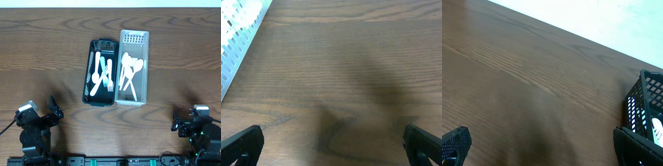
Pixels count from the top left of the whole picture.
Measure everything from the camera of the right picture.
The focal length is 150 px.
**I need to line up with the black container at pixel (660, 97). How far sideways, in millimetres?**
right by 287 millimetres

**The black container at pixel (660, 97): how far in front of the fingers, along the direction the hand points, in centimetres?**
24.1 centimetres

